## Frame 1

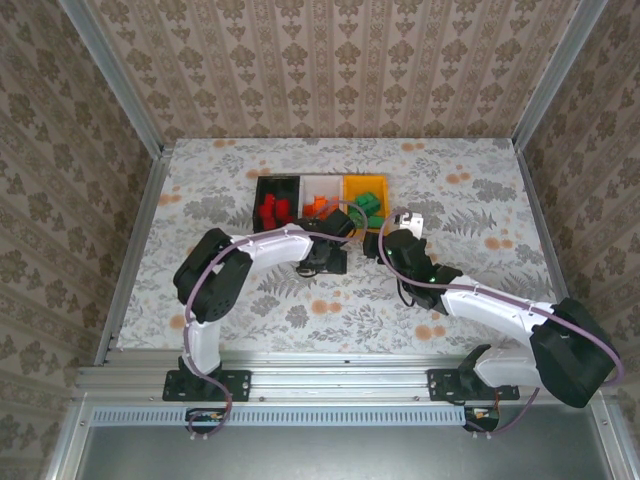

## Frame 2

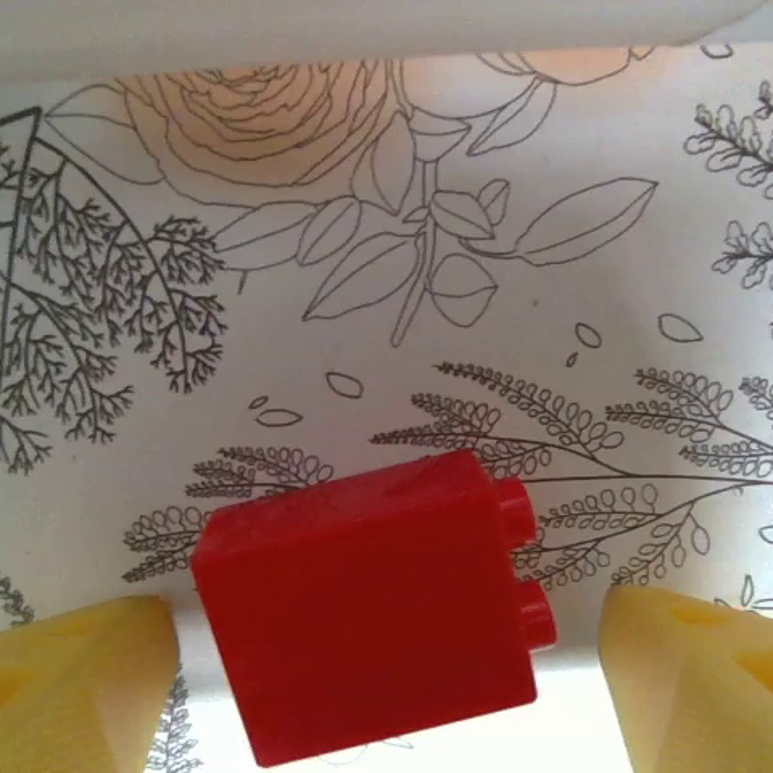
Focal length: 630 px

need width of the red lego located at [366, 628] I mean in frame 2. 3.7cm
